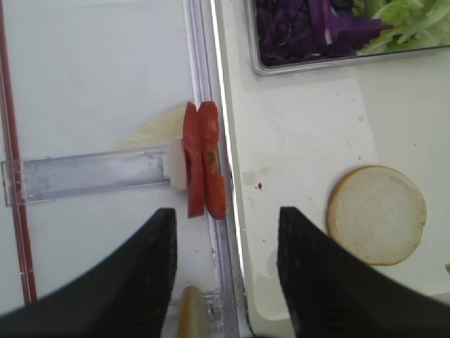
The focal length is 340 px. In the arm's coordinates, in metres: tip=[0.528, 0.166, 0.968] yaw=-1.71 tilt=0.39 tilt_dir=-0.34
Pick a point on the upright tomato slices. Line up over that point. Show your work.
Upright tomato slices: pixel (206, 160)
Going straight down, the gripper lands at: (211, 192)
Error right in the image ≈ -0.003 m
Error up in the image ≈ 0.024 m
Image right, in the arm's axes = (cos(yaw), sin(yaw)) = (cos(-1.71), sin(-1.71)) = (-0.139, -0.990)
Image up, in the arm's axes = (-sin(yaw), cos(yaw)) = (0.990, -0.139)
Move = error right × image right + error up × image up = -0.003 × (-0.139, -0.990) + 0.024 × (0.990, -0.139) = (0.024, 0.000) m
Goal = tip + move = (0.528, 0.166) + (0.024, 0.000) = (0.552, 0.166) m
Distance to move = √(0.024² + 0.000²) = 0.024 m
Already lined up (within 0.02 m)? 0.024 ≥ 0.02, so no
